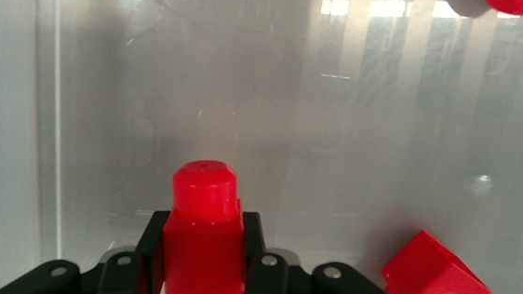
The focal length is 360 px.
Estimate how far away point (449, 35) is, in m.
0.19
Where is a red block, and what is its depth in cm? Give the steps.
Position in the image: (203, 243)
Opposite edges: (163, 239), (244, 237)
Apparent size = √((244 − 163)² + (239 − 237)²) = 81 px
Physical size ≈ 3.1 cm
Depth = focal length × physical size / apparent size = 360 × 3.1 / 81 = 13.8 cm
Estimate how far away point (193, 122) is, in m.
0.20
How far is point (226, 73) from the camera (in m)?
0.19
